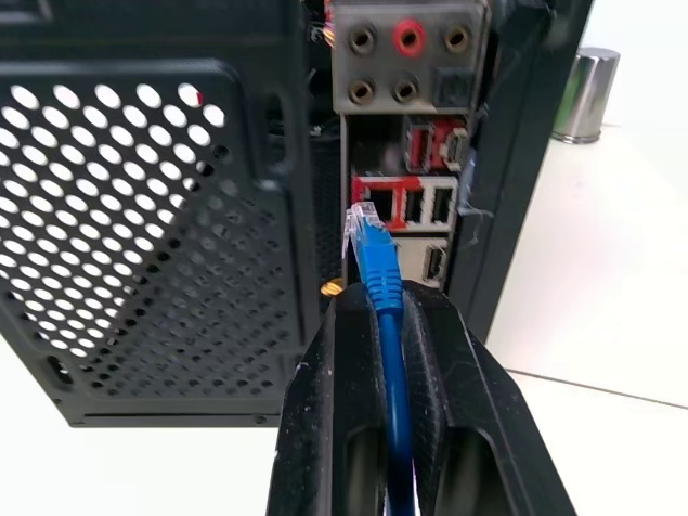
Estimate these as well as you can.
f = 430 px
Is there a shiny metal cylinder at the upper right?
Yes, a shiny metal cylinder stands at the upper right.
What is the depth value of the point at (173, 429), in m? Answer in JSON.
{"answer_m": 0.209}
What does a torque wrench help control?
How tightly a fastener is turned
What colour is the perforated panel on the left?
The perforated panel is black.
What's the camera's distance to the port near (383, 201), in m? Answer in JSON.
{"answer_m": 0.136}
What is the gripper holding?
The gripper is holding a blue cable with a clear plastic connector.
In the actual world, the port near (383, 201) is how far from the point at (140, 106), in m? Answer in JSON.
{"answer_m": 0.074}
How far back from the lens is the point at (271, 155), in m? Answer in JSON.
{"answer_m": 0.123}
